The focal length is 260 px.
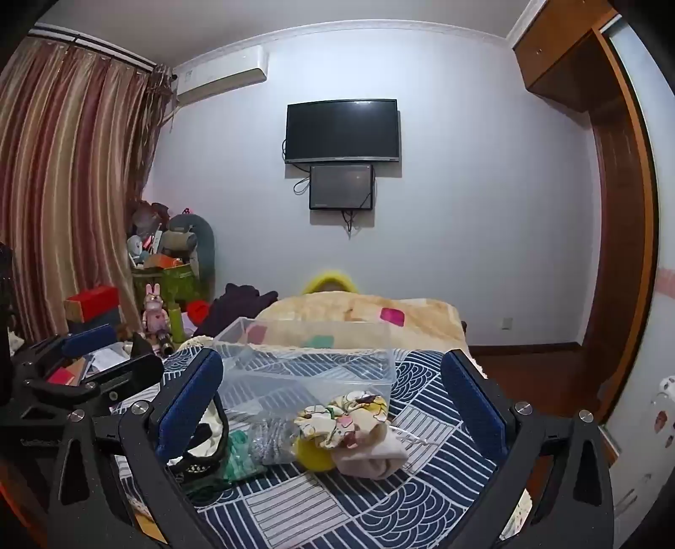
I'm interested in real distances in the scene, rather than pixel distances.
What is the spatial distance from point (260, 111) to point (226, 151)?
15.55 inches

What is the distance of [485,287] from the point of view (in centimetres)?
153.9

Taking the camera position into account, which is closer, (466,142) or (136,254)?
(466,142)

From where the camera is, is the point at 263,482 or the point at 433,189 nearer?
the point at 263,482

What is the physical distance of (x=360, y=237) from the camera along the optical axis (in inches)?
64.55

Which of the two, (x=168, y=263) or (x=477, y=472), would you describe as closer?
(x=477, y=472)

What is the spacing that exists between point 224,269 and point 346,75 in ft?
5.55

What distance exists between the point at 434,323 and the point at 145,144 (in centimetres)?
246.0

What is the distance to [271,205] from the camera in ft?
5.59

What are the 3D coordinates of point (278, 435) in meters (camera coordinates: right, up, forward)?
(-0.052, -0.157, 0.230)

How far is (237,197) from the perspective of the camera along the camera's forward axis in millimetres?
1736

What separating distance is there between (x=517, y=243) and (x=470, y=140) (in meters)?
0.75

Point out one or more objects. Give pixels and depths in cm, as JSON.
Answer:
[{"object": "dark television", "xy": [342, 130], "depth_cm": 144.7}, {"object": "floral cloth", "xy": [341, 418], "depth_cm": 19.3}, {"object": "folded cream blanket", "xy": [358, 308], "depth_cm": 89.9}, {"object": "smaller screen", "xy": [341, 186], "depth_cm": 152.1}]

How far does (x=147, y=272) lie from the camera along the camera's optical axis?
4.744 feet

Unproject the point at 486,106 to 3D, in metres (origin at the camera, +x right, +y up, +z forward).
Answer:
(1.094, 1.211, 1.262)

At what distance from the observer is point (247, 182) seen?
66.94 inches

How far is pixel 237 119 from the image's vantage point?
1.61 m

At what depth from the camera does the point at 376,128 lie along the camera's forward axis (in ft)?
4.61
